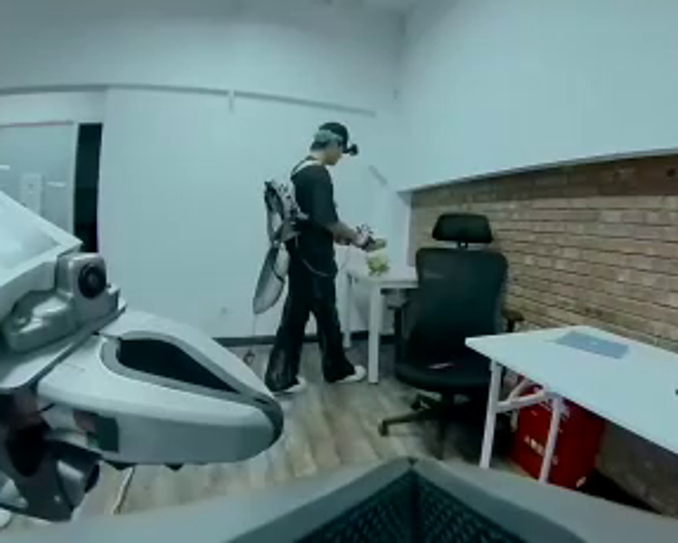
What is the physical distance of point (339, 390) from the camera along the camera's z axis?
228.1 centimetres

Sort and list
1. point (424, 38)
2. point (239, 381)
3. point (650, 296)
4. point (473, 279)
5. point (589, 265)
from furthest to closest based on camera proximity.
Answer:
point (424, 38) > point (473, 279) > point (589, 265) > point (650, 296) > point (239, 381)

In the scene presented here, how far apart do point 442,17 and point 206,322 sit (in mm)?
3018

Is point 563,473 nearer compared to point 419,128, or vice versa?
point 563,473

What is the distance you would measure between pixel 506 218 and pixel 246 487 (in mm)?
1877

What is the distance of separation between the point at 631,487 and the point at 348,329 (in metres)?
2.364

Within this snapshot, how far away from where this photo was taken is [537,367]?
0.796 meters

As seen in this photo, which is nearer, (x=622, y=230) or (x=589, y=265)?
(x=622, y=230)

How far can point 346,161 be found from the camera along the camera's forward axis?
305.1 centimetres

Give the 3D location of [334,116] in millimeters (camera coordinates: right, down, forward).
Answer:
(-72, -1328, 2992)

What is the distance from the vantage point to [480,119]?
1.914 m

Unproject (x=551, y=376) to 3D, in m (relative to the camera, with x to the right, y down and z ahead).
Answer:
(0.494, 0.252, 0.723)

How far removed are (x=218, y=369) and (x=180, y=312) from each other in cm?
292.8

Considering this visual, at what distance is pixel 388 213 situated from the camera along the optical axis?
3.128 m

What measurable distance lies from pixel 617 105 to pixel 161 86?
305.0cm

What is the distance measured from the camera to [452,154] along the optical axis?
7.221 ft

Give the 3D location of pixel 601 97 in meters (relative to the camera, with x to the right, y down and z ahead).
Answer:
(1.010, -0.723, 1.105)

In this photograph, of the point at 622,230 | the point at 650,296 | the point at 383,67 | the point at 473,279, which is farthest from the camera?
the point at 383,67

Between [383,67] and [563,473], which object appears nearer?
[563,473]

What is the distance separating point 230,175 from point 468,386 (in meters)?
2.379

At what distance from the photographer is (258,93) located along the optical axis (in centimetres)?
282.5

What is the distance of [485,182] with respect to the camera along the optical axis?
81.84 inches

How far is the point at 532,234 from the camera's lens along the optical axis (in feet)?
5.456
